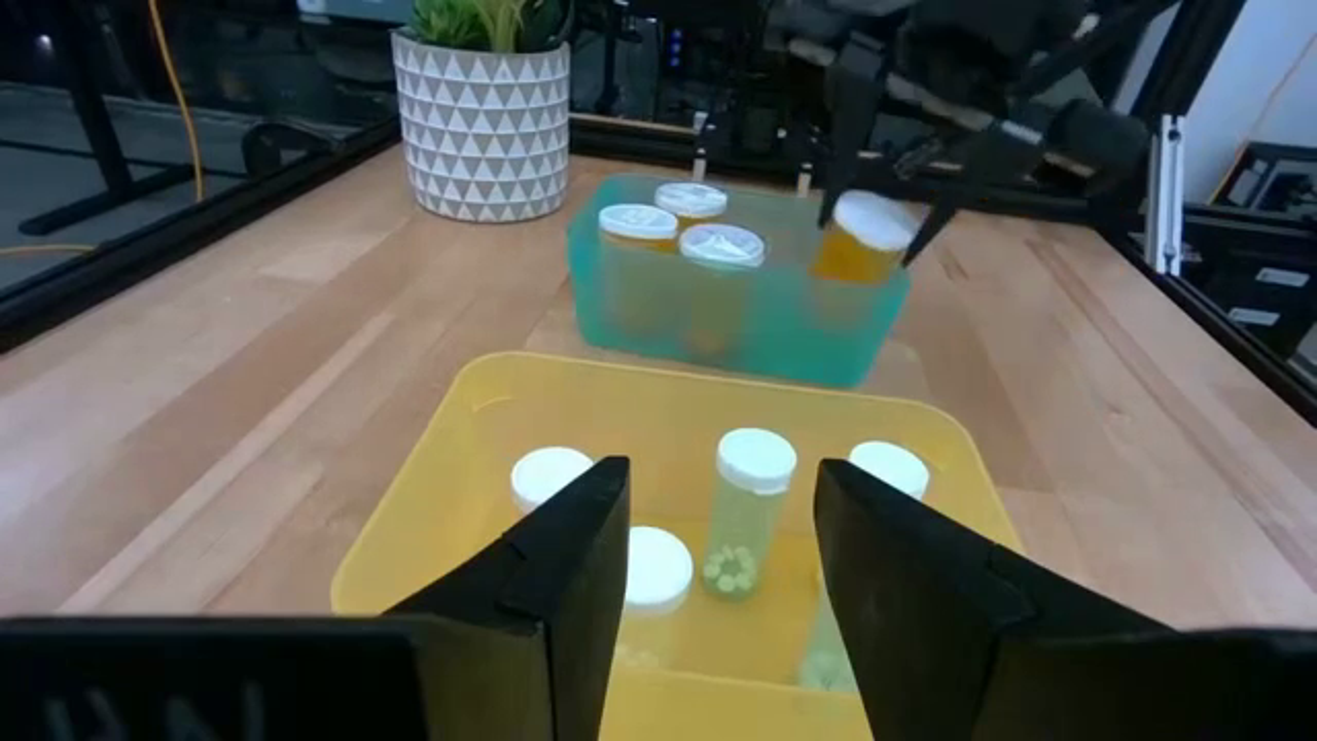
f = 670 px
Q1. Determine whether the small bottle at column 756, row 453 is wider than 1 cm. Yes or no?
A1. yes

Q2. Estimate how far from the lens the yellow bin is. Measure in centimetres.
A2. 26.3

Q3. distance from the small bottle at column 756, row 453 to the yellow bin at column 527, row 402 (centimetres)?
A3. 9.4

